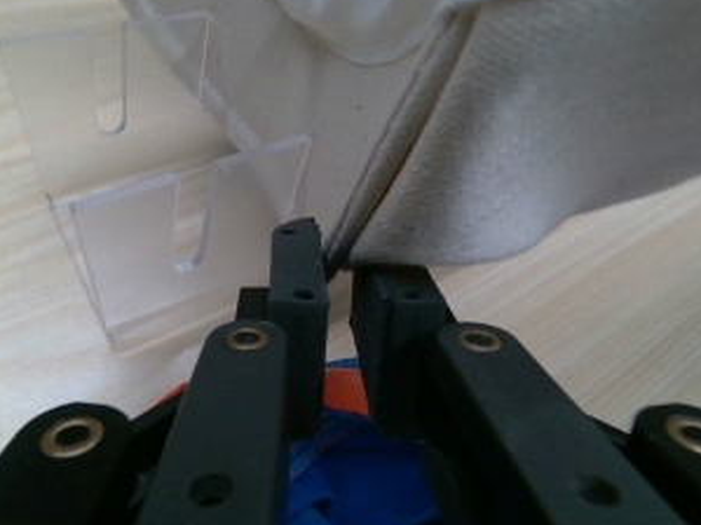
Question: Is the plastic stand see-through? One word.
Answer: Yes

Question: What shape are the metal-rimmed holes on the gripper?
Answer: Round, like rings

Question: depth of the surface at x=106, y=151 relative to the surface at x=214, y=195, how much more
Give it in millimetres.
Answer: 47

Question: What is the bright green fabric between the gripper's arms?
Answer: The fabric between the gripper's arms is blue, not green.

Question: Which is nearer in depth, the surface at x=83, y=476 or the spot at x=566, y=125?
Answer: surface at x=83, y=476

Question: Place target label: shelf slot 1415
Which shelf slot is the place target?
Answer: The place target is shelf slot 1415.

